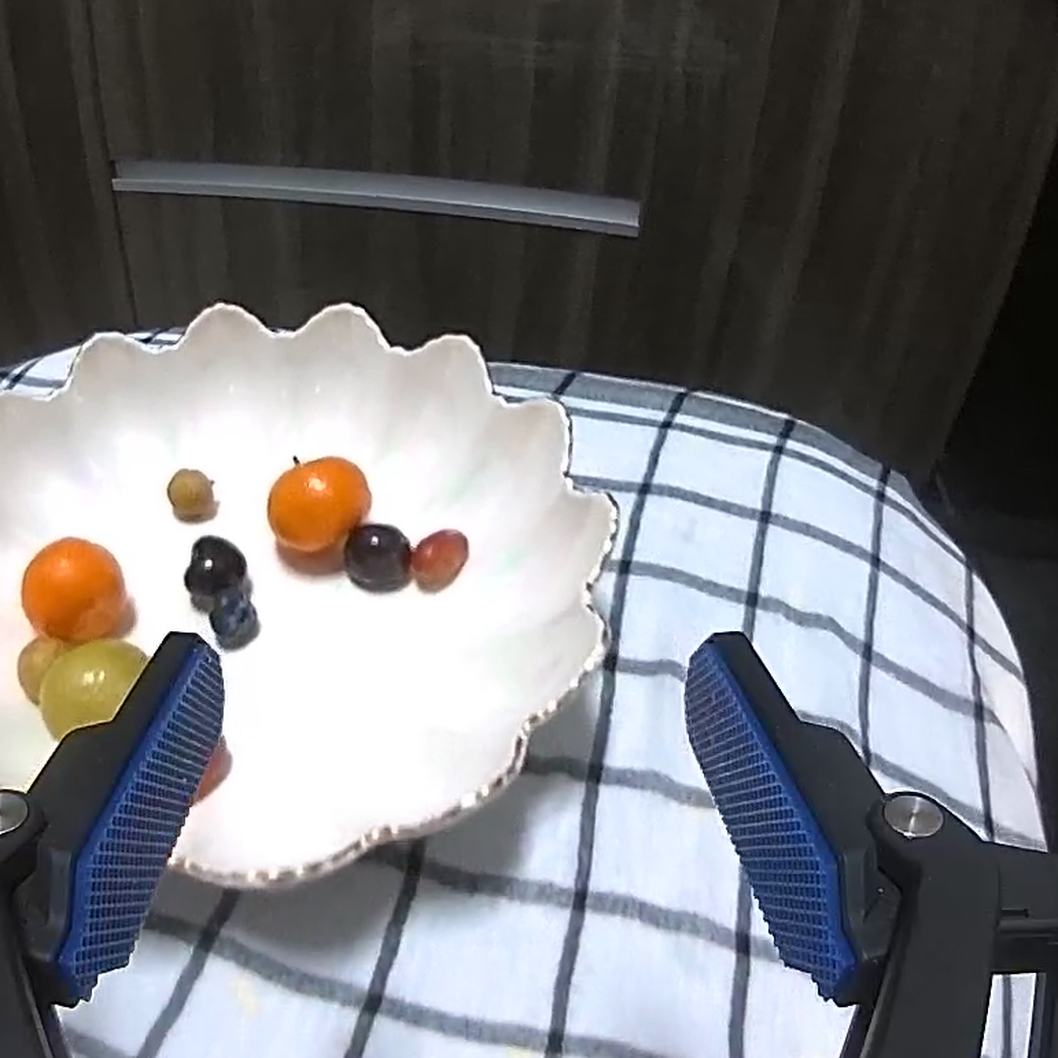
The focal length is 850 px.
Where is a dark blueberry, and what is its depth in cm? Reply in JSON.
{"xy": [376, 556], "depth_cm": 34.7}
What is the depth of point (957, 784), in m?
0.273
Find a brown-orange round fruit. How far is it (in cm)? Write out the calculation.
Pixel: (316, 500)
Edges: (267, 518), (370, 494)
Apparent span = √((370 - 267)² + (518 - 494)²) = 106 px
Real span ≈ 4.5 cm
Distance = focal length × real span / apparent span = 850 × 4.5 / 106 = 36.1 cm
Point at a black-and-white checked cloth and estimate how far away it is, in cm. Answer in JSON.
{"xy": [537, 1027], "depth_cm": 21.7}
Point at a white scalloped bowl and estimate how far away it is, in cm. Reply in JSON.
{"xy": [376, 716], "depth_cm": 30.5}
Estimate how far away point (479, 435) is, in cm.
38.1
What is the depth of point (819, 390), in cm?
89.7
